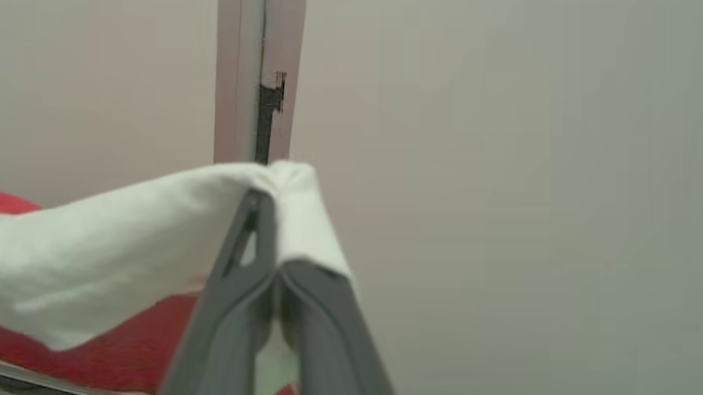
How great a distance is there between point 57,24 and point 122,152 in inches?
4.83

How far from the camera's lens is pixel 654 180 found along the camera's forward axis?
41.4 centimetres

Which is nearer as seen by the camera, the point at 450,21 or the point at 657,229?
the point at 450,21

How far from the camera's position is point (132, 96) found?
41.3 centimetres

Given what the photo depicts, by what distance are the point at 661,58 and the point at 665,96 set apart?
2.8cm

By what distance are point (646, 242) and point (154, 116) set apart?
1.382 ft

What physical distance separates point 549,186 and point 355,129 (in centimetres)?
16.0

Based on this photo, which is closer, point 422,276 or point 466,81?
point 466,81

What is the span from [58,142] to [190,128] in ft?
0.441

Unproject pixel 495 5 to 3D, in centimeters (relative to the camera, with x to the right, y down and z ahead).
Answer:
(10.2, -13.7, 36.8)

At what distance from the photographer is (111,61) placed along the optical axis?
1.313 ft

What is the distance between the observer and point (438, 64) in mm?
388

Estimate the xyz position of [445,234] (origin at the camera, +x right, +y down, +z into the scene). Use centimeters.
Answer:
(7.9, 3.1, 45.0)

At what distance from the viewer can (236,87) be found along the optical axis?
405mm

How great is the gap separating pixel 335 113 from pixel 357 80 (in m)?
0.033

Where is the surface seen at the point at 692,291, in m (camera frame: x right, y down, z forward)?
(0.280, 0.077, 0.452)

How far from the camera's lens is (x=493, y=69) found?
387mm

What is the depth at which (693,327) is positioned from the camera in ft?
1.531

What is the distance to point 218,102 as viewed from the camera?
411 millimetres

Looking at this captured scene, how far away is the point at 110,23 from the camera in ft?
1.271
